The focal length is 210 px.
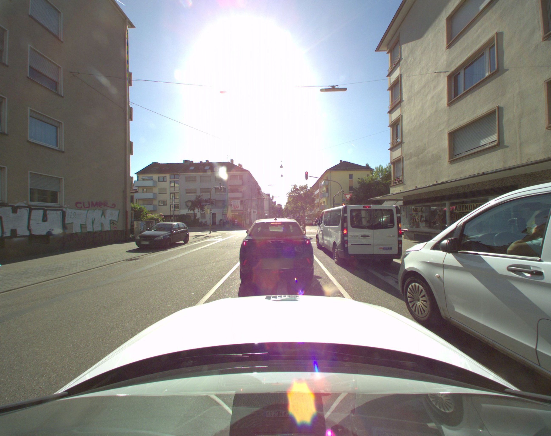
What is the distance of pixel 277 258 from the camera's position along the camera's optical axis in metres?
4.63

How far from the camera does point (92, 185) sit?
1193 cm

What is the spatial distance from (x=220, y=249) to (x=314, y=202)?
47837mm

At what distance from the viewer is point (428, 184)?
1153 cm

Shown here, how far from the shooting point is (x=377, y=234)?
626 cm

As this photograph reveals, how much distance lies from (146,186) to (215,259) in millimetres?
49228

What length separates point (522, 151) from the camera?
700cm

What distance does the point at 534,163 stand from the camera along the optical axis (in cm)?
583

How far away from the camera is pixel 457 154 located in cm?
986

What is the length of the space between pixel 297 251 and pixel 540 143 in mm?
8623

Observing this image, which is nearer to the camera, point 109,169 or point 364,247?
point 364,247

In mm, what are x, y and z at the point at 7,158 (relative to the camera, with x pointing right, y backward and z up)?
(-10877, -8237, 2313)

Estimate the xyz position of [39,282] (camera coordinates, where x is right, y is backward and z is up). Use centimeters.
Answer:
(-635, -547, -172)

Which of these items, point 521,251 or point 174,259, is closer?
point 521,251

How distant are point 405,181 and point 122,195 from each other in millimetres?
19136

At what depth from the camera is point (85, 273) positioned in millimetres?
6280

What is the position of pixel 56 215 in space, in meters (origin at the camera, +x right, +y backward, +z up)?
(-10.80, -10.00, 0.05)

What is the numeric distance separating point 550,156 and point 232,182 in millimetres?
44661

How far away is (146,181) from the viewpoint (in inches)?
1823

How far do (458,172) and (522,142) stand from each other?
8.39 ft

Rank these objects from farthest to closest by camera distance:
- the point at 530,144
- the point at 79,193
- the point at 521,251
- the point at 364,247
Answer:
1. the point at 79,193
2. the point at 530,144
3. the point at 364,247
4. the point at 521,251

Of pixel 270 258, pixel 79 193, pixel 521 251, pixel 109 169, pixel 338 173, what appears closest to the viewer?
pixel 521 251

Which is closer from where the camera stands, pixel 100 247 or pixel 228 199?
pixel 100 247
